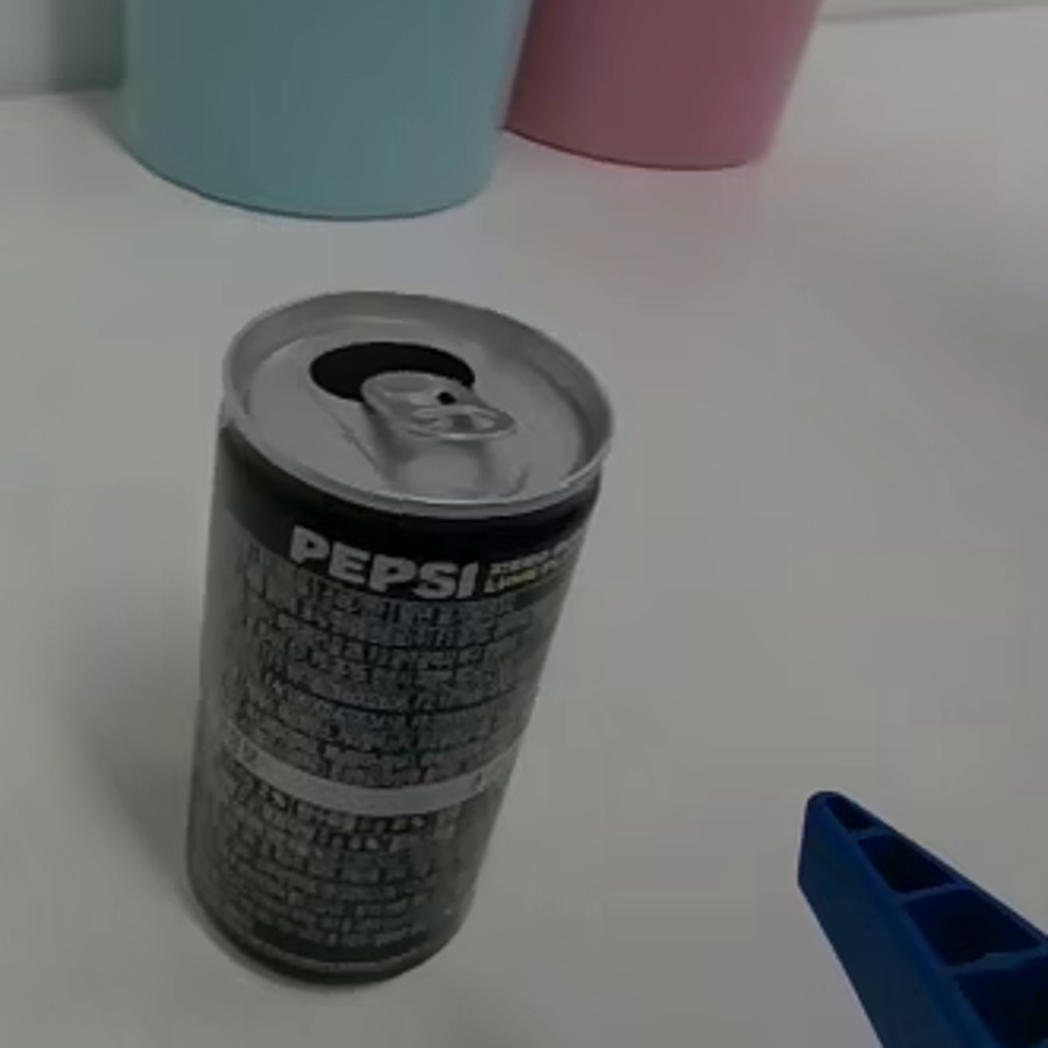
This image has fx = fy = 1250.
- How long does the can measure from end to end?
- 0.109 m
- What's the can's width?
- 0.048 m
